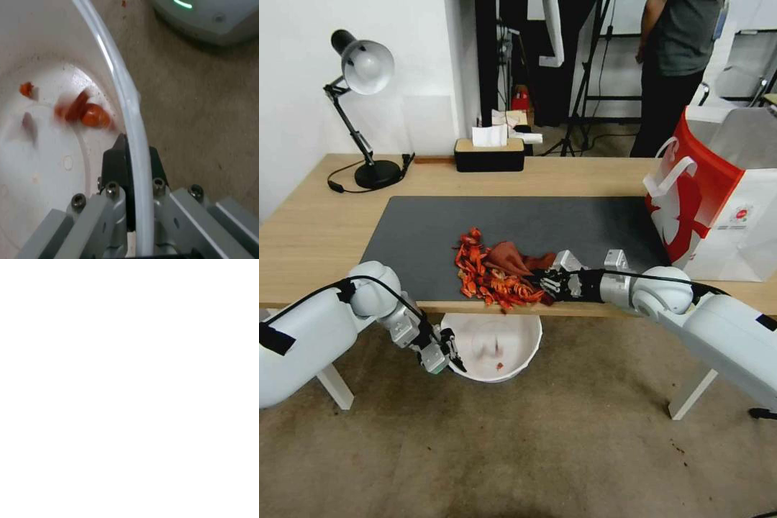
[INFO] range to the point at (230,148): 63.1 centimetres
[INFO] distance camera to the point at (169,152): 69.5 centimetres
[INFO] depth reading for the point at (193,125): 66.8 centimetres
[INFO] distance camera to the point at (238,134): 62.5 centimetres
[INFO] the point at (159,47) distance to camera: 71.0 centimetres
[INFO] the point at (210,61) range from camera: 65.5 centimetres
